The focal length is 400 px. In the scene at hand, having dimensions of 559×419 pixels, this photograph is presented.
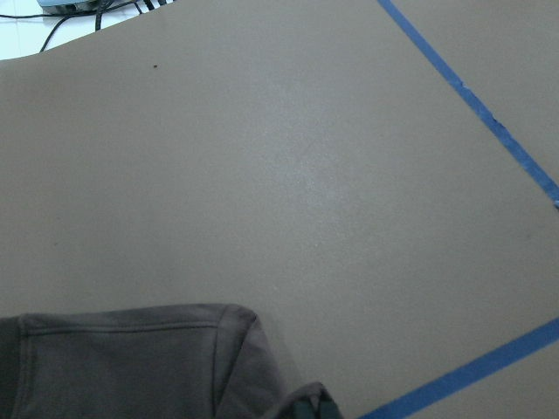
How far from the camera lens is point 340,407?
222 millimetres

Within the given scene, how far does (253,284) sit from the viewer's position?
261 millimetres

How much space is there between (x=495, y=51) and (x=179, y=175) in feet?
0.894

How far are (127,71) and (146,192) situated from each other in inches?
5.30

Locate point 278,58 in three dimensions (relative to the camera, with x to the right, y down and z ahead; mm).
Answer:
(-2, -130, 352)

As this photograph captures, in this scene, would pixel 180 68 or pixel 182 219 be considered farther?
pixel 180 68

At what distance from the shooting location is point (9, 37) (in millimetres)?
578

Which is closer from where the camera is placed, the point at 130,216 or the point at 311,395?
the point at 311,395

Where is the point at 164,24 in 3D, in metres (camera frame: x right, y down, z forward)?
(-0.112, -0.178, 0.390)

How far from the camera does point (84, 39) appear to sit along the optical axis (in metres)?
0.394

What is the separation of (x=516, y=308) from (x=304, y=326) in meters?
0.125

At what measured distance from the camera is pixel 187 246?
27.9cm

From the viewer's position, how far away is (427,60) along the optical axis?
332 millimetres

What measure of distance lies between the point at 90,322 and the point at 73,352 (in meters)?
0.020

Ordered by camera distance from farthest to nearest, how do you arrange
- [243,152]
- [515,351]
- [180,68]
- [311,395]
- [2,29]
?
[2,29]
[180,68]
[243,152]
[515,351]
[311,395]

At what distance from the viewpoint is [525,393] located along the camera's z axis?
215 millimetres

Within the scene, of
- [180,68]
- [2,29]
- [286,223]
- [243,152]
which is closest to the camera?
[286,223]

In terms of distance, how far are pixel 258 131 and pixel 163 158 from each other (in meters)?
0.077

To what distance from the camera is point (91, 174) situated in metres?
0.317

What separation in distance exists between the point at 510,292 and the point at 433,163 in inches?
3.88

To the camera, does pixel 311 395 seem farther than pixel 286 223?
No

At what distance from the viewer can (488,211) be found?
26.5 centimetres

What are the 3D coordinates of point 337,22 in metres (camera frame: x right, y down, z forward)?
(0.051, -0.168, 0.365)
